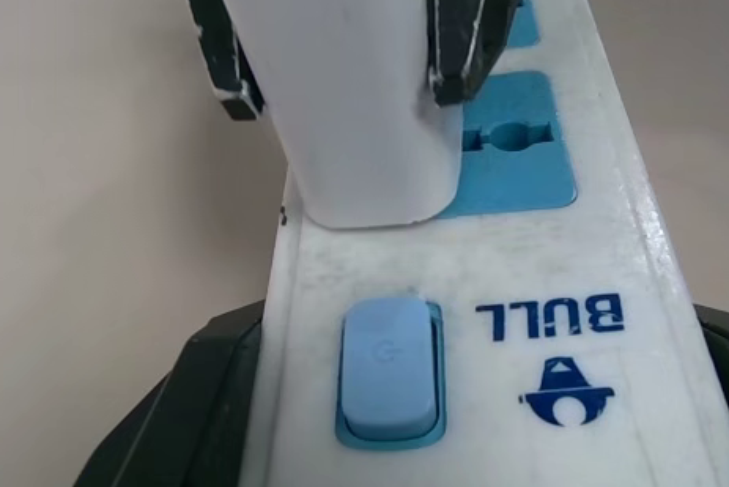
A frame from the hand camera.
Does this frame include the blue switch? (Y/N) Y
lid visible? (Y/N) N
Point to the charger. [336, 66]
